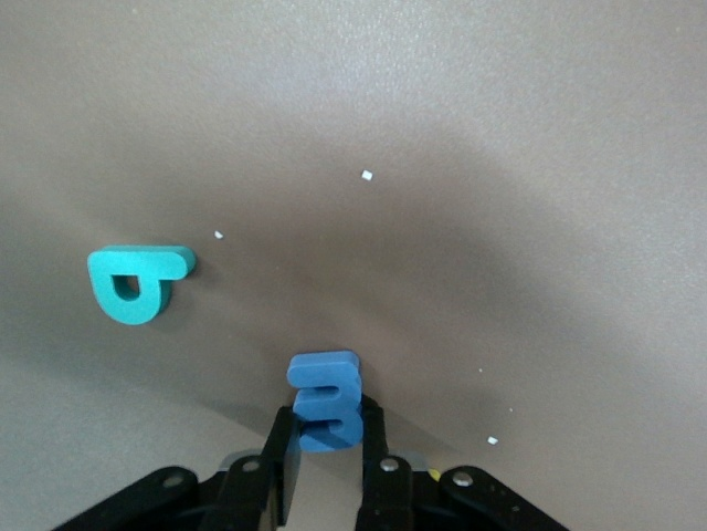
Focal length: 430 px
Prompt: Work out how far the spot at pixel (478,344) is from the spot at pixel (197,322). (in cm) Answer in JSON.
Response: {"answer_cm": 9.7}

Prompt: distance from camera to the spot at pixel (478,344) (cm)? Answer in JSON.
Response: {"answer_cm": 14.7}

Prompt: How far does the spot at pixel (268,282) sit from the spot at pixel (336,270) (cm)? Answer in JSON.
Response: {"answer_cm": 2.3}

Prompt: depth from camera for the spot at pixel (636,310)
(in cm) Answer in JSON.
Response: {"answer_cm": 14.0}

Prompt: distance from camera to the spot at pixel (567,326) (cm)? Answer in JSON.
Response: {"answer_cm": 14.3}

